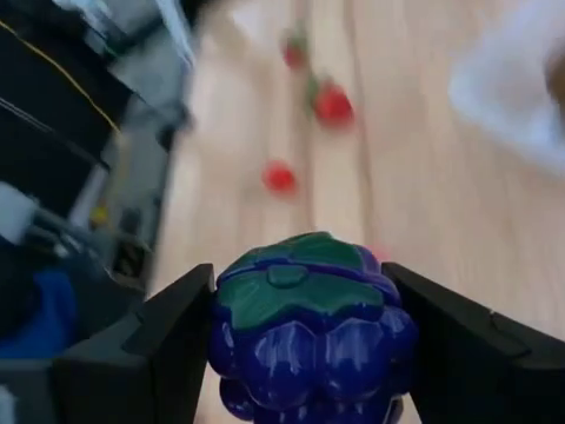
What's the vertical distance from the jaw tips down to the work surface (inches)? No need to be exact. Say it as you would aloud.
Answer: Six inches.
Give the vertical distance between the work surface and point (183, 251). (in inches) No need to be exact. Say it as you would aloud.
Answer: Zero inches.
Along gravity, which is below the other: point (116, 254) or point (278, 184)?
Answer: Point (278, 184).
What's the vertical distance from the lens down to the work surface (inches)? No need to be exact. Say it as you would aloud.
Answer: Ten inches.
